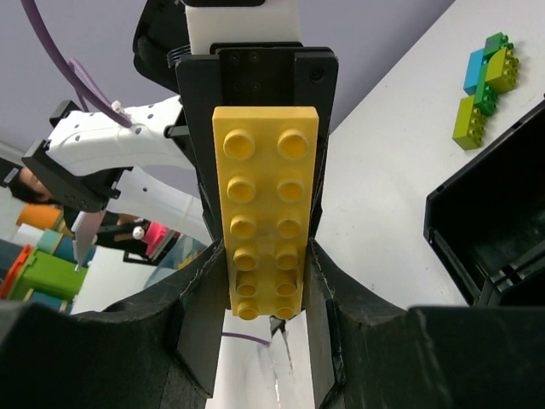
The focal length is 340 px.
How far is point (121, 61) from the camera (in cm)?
63.3
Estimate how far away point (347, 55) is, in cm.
70.0
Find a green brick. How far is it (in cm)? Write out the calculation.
Position in the image: (468, 134)
Edge pixels: (465, 149), (474, 105)
Apparent size = √((474 − 465)² + (149 − 105)²) = 45 px
Actual size ≈ 5.6 cm
Distance from the camera = focal length × actual size ÷ apparent size = 340 × 5.6 ÷ 45 = 42.3 cm
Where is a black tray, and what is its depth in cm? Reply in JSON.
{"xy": [485, 215], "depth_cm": 37.0}
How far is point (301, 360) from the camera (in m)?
0.513
